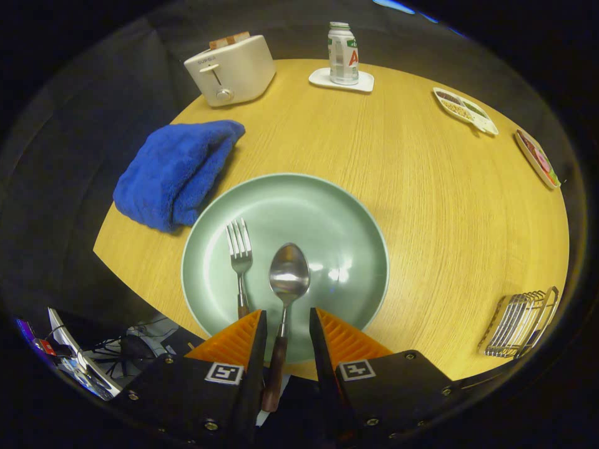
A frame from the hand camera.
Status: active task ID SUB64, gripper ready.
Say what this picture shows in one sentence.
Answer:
A gripper with orange-lined fingers reaches over a table set with a pale green plate, a fork and a spoon.
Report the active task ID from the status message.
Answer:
SUB64
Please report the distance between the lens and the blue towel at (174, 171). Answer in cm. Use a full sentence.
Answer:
The range from the camera to the blue towel at (174, 171) is 18.8 cm.
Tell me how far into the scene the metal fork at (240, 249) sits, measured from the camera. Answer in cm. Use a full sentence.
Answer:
The distance from the camera to the metal fork at (240, 249) is 20.5 cm.
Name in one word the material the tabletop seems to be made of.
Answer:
Wood
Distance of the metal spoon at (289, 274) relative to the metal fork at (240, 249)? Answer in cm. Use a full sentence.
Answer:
Measured point to point, the metal fork at (240, 249) and the metal spoon at (289, 274) are 6.2 cm apart.
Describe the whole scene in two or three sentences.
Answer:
A light wooden table holds a pale green plate with a fork and a spoon on it, and a blue towel lies to its left. Toward the back are a white toaster and a can-like container on a small white tray, while small dishes and a wire rack sit along the right side. The black and orange fingers of a gripper come in from the bottom of the view.
